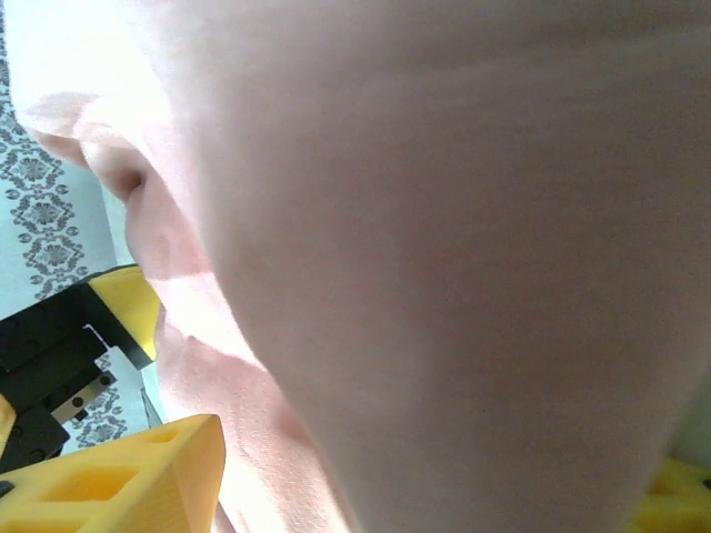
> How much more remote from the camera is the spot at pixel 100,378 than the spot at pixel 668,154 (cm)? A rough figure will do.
Around 19 centimetres, I think.
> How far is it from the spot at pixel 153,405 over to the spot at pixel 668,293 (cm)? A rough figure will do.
About 68 centimetres apart.
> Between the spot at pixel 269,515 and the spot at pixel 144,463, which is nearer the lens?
Closer: the spot at pixel 144,463
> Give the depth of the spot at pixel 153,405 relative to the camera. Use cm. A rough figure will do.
That's 62 centimetres.
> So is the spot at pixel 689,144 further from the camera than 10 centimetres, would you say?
nope
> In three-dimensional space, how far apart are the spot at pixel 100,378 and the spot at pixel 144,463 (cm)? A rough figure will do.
Best guess: 22 centimetres.
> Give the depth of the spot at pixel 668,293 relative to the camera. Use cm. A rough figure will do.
The depth is 7 centimetres.
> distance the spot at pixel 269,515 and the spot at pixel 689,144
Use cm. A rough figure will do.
roughly 12 centimetres
